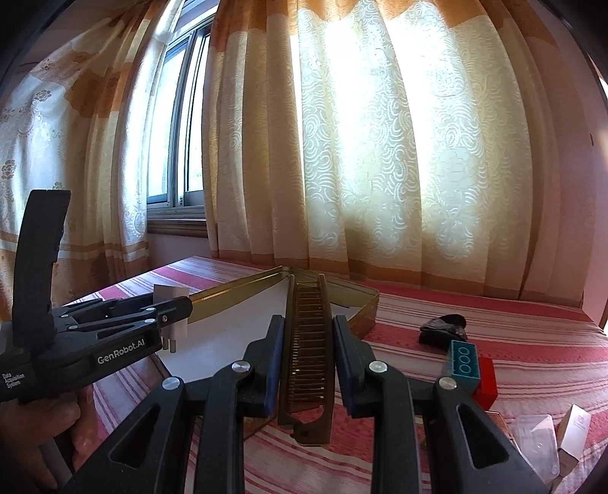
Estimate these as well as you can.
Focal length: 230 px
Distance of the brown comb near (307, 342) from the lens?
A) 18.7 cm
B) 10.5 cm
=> B) 10.5 cm
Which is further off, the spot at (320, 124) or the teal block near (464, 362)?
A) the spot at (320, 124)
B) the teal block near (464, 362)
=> A) the spot at (320, 124)
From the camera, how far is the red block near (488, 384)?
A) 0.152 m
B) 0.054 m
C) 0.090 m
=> A) 0.152 m
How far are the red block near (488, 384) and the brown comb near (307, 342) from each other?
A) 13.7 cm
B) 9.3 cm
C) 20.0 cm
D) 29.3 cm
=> C) 20.0 cm
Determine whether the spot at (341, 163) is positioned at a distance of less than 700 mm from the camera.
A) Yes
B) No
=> A) Yes
